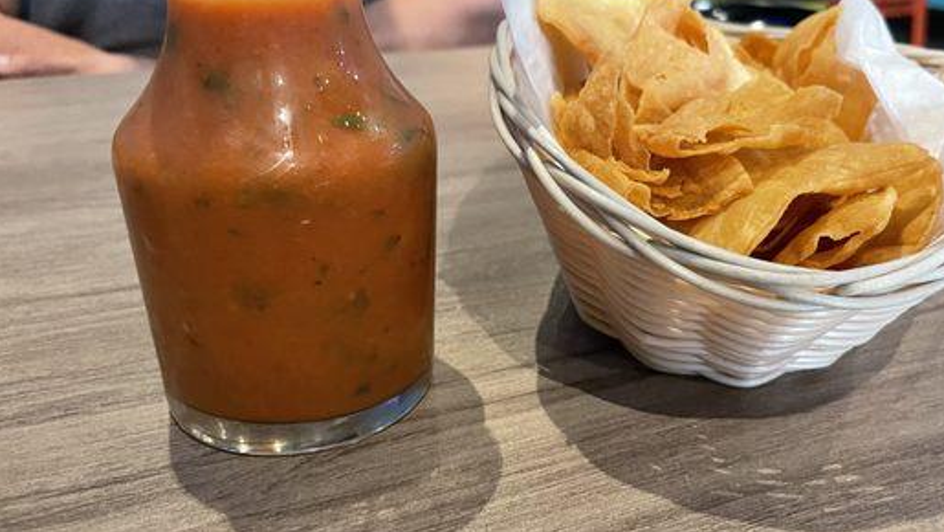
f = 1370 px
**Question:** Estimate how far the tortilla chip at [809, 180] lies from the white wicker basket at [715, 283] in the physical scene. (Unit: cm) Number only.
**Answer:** 5.7

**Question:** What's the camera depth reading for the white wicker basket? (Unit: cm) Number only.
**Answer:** 38.1

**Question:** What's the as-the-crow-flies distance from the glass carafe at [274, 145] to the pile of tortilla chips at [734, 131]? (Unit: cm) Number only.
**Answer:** 14.7

